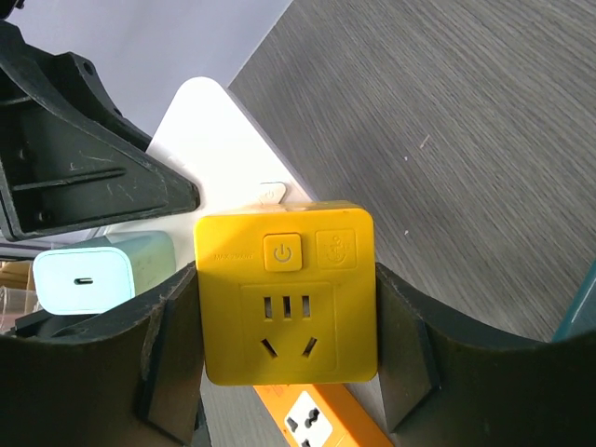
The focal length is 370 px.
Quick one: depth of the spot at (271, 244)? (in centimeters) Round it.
11 centimeters.
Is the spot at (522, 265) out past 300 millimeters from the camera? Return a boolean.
False
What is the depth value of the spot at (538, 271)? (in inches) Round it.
8 inches.
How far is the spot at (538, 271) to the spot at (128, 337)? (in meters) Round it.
0.21 meters.
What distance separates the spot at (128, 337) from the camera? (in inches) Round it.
3 inches.
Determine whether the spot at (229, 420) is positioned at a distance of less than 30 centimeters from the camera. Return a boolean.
False
